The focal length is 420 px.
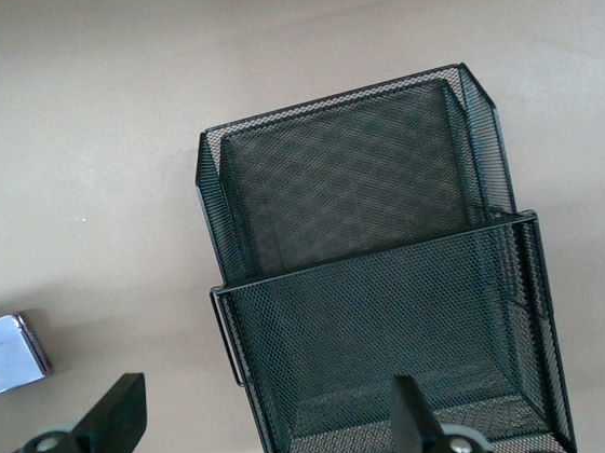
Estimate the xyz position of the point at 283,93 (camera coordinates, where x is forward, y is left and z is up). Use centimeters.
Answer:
(44.9, 2.0, 14.3)

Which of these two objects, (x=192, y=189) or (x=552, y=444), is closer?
(x=552, y=444)

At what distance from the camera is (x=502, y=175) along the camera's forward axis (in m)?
0.335

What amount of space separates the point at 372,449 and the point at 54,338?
0.392 m

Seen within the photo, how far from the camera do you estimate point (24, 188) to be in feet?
1.568

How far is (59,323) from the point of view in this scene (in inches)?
19.61

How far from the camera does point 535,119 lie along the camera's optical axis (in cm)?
43.8

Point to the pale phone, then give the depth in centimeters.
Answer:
[4,353], 49.2 centimeters

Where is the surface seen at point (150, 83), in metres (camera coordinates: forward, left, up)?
(0.455, 0.166, 0.156)

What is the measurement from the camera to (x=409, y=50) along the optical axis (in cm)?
43.7

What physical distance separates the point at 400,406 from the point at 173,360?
0.421m

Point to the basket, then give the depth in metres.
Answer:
[385,297], 0.468 metres

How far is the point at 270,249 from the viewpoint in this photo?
471 millimetres

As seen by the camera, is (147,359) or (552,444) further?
(147,359)

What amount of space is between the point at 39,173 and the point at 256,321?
31.2cm

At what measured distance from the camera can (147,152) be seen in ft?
1.525

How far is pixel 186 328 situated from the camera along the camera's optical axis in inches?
19.23

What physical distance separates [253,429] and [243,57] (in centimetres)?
43.2

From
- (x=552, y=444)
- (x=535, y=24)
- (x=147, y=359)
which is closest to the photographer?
(x=552, y=444)
